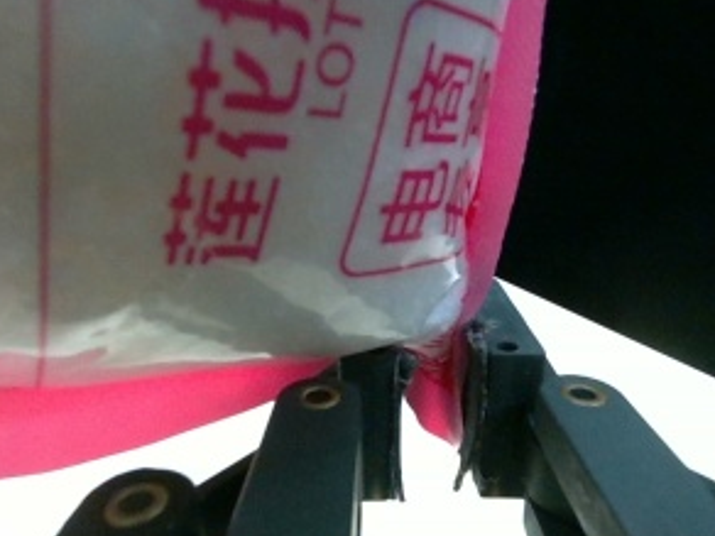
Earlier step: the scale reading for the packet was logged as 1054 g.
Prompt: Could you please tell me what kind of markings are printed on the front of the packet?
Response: It has reddish-pink Chinese characters, the letters "LOT", and some outlines and lines in the same colour.

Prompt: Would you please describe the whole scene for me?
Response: A dark two-fingered gripper is at the bottom of the view, with a corner of a pink-edged plastic packet between its jaws. The packet fills much of the upper left and carries reddish-pink printed characters. Behind it, the background is bright white below and black at the upper right.

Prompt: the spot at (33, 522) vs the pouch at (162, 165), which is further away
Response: The spot at (33, 522).

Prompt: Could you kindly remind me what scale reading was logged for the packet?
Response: The logged scale reading was 1054 g.

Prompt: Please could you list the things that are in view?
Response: In view are a printed plastic packet with pink edges and the dark jaws of a gripper, against a white and black background.

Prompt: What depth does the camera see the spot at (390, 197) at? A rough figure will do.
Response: 6 centimetres.

